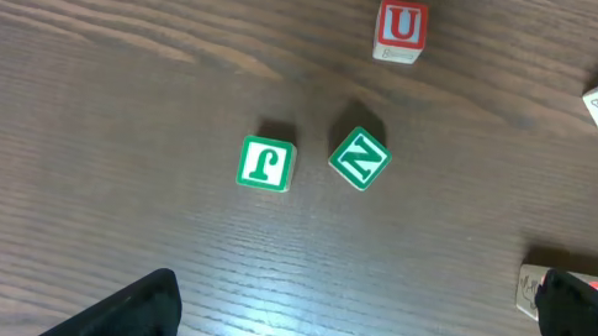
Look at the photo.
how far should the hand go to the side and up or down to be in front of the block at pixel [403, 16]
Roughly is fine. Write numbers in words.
Right by three centimetres; up by four centimetres.
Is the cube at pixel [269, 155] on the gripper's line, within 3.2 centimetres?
No.
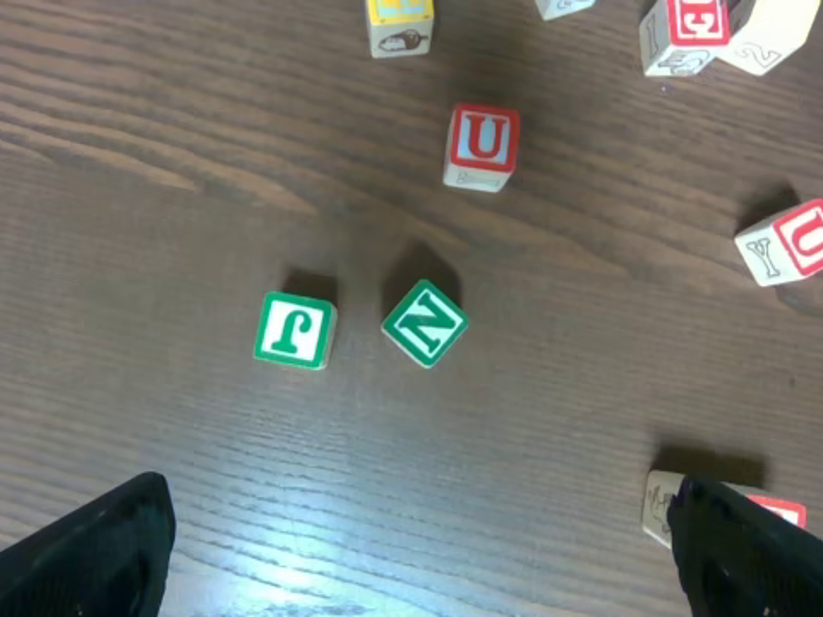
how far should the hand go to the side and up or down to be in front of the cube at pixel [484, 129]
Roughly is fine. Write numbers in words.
Right by three centimetres; up by three centimetres.
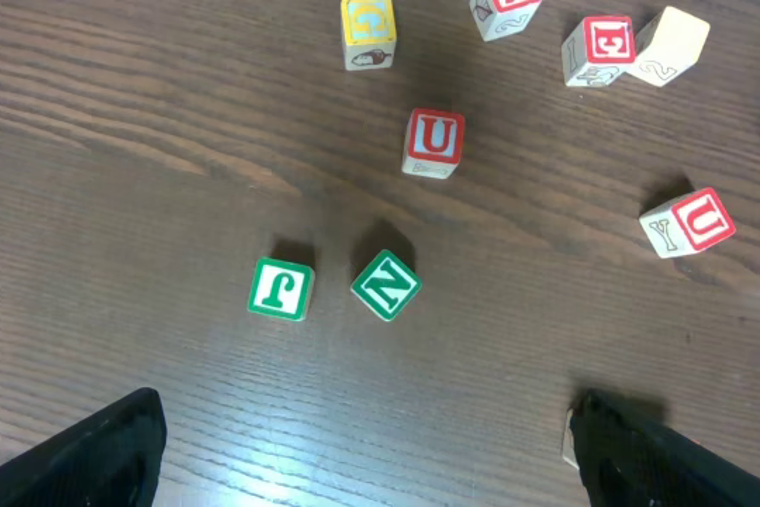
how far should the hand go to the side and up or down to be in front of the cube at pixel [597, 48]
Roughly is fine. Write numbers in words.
Right by fourteen centimetres; up by six centimetres.
